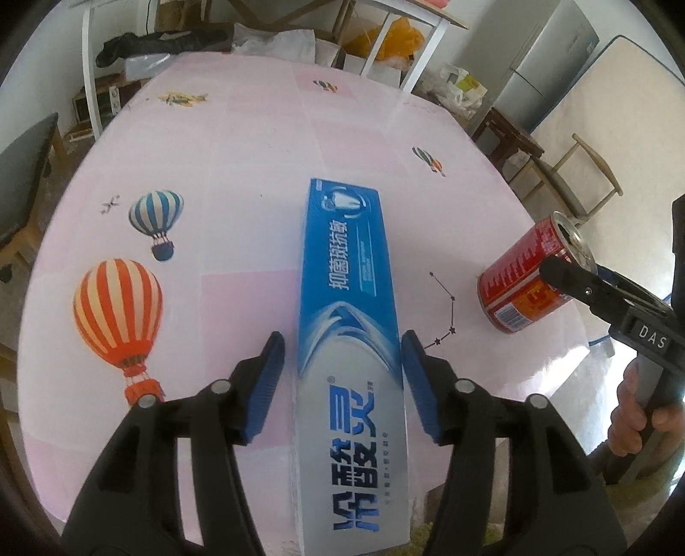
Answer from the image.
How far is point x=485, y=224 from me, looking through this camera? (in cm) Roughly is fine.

27 centimeters.

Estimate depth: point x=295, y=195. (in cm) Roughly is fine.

19 centimeters.

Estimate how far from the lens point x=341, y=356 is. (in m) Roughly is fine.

0.10 meters.

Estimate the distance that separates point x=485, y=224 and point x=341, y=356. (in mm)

249 millimeters.

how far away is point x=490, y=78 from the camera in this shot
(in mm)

1250 millimeters.

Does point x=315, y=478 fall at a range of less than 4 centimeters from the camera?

Nope.

